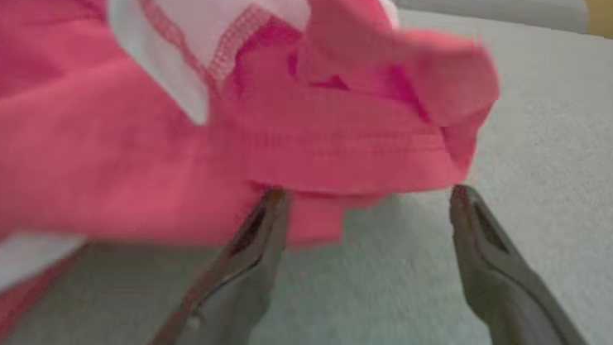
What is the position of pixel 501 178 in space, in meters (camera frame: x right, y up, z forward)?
(0.104, -0.004, 0.211)

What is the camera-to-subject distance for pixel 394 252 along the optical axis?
16.6 centimetres

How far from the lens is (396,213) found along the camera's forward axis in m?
0.179

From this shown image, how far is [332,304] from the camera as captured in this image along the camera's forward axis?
0.149 meters

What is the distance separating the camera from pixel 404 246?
16.9cm

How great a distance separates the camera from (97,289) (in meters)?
0.141

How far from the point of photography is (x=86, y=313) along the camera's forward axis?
13.7 cm

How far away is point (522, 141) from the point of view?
0.774ft

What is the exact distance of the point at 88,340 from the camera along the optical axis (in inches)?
5.23

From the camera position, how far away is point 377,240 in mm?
169
